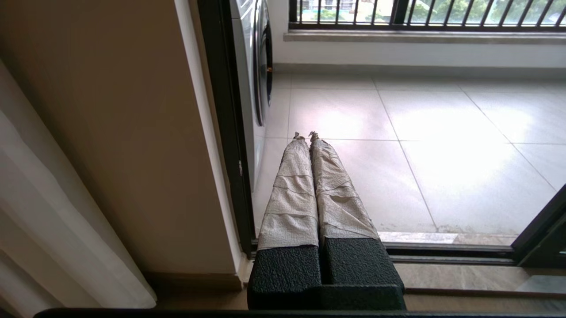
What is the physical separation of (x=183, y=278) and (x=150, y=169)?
1.409 feet

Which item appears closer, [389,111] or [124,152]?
[124,152]

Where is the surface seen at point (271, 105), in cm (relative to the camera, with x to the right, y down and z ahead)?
(-7.6, -33.1, 169.5)

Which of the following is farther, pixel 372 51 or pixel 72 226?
pixel 372 51

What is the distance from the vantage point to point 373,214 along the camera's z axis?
44.91 inches

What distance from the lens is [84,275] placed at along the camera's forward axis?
0.471 meters

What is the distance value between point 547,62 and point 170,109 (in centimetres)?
265.1

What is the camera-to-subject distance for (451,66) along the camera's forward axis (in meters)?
2.046

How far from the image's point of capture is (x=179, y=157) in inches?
19.58

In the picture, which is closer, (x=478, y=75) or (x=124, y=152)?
(x=124, y=152)

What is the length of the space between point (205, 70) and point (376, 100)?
1455mm

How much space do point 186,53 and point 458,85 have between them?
78.47 inches

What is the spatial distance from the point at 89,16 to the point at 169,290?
75.9cm

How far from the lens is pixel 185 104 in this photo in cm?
43.0

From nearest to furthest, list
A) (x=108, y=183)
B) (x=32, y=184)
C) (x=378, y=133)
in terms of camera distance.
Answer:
(x=32, y=184), (x=108, y=183), (x=378, y=133)

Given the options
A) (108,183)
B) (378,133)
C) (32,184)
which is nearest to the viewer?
(32,184)

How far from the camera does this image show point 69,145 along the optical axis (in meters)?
0.451

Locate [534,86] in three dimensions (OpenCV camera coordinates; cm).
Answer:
(162.2, -48.9, 186.8)

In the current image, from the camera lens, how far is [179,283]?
83.0cm

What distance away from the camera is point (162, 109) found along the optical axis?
0.430 m

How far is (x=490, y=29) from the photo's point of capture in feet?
6.483

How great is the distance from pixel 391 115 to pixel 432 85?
1.595 feet

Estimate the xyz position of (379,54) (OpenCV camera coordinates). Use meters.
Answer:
(0.647, -0.738, 1.975)
